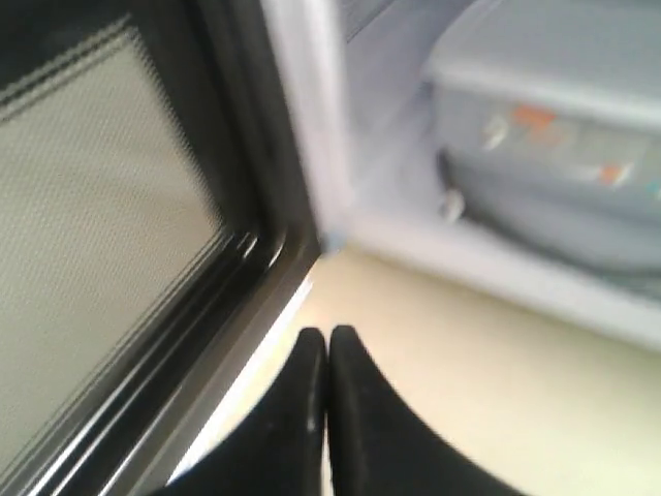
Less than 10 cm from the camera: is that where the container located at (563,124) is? No
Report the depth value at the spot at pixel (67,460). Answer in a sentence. It's about 20.4 cm away.
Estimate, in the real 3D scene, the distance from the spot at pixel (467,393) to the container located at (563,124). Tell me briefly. Around 14.1 cm, point to point.
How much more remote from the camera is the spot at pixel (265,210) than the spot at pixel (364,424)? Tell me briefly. 19.8 cm more distance.
